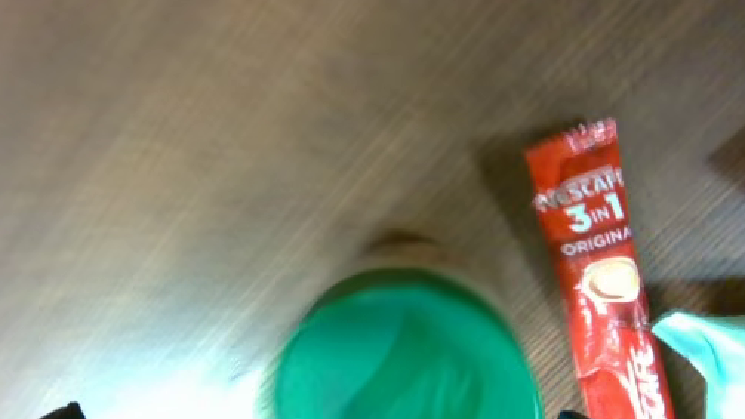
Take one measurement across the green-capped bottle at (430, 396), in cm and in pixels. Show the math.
Physical size: about 6.4 cm
Edge pixels: (271, 396), (539, 396)
Size in the image = 539 - 271 = 268 px
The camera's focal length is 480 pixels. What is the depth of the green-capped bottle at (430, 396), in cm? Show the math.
Distance = focal length * physical size / size in the image = 480 * 6.4 / 268 = 11.5 cm
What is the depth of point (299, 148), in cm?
19.5
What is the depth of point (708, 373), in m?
0.147
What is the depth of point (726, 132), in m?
0.160
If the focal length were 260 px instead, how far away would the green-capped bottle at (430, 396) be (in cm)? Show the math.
Distance = focal length * physical size / size in the image = 260 * 6.4 / 268 = 6.2 cm
